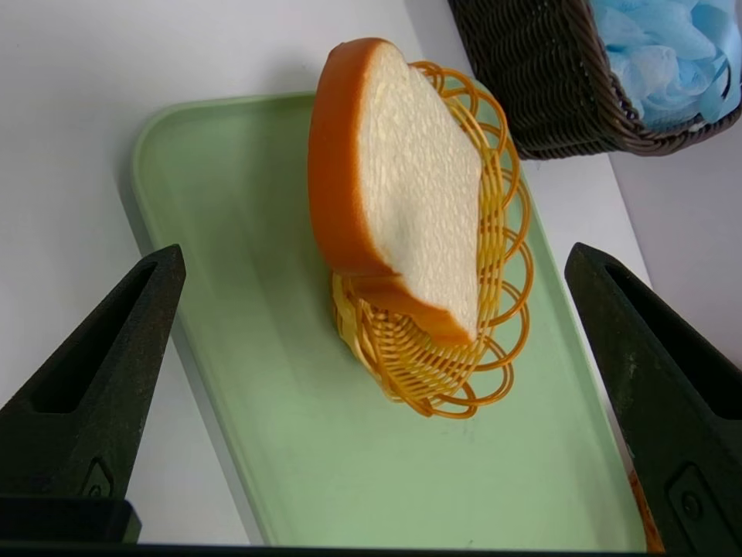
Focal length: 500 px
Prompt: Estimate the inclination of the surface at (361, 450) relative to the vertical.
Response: around 90°

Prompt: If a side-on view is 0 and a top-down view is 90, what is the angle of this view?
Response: around 51°

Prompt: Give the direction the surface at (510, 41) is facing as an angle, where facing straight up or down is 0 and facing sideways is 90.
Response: around 69°

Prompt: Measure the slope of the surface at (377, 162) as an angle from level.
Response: around 22°

